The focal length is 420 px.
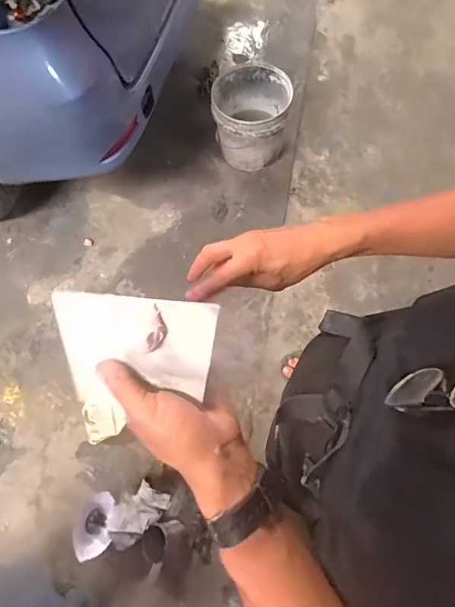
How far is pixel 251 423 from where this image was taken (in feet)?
4.572

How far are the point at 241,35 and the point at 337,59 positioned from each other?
0.495 m

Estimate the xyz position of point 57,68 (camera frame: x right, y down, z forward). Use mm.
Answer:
(-396, -552, 884)

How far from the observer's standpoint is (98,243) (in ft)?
5.363

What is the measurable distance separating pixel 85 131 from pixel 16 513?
47.32 inches

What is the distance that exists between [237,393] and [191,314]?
1109 millimetres

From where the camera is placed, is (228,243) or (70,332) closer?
(70,332)

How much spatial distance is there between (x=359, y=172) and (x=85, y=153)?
45.45 inches

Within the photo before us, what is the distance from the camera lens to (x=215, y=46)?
186.9cm

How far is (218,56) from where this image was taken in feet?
6.141

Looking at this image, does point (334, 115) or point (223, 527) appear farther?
point (334, 115)

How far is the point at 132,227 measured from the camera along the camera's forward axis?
1685mm

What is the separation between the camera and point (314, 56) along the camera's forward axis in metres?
1.928

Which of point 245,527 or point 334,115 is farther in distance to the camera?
point 334,115

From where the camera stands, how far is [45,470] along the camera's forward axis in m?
1.395

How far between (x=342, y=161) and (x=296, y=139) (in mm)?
229

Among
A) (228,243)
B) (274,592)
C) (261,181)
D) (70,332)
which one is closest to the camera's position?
(274,592)

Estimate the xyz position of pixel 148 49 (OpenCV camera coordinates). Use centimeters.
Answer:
(-25.0, -81.0, 119.4)

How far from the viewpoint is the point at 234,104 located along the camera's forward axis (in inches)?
65.16

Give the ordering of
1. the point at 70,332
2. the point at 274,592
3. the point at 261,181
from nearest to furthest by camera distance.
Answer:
the point at 274,592
the point at 70,332
the point at 261,181

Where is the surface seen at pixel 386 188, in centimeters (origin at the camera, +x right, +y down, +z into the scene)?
(67.4, -51.0, 173.4)

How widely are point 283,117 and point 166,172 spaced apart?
60.5cm

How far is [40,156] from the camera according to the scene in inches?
45.06
